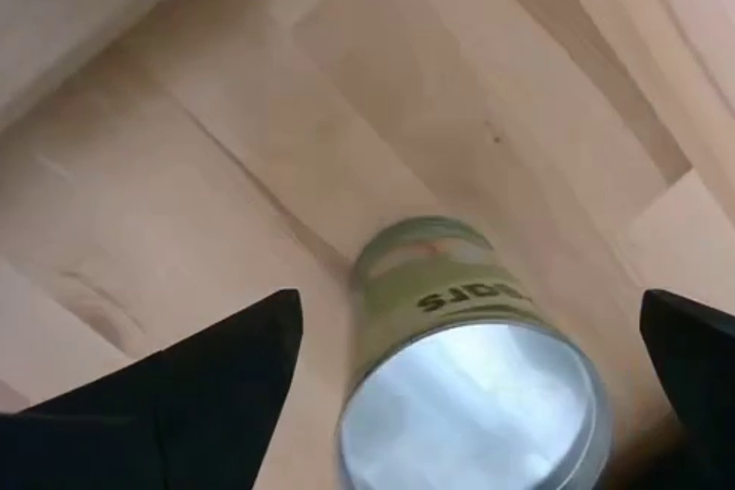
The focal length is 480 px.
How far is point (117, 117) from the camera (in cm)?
18.2
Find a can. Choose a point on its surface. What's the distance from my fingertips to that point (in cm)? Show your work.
Where the fingertips would meet: pixel (480, 306), depth ≈ 10.9 cm
Can: pixel (477, 413), depth ≈ 12.2 cm
Ahead = object depth − fingertip depth = 12.2 − 10.9 = 1.3 cm
Right of the fingertips ≈ 0.0 cm
Down from the fingertips ≈ 2.9 cm
Distance = √(ahead² + right² + down²) = √(1.3² + 0.0² + 2.9²) = 3.2 cm
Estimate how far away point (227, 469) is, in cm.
7.6
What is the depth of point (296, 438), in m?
0.22
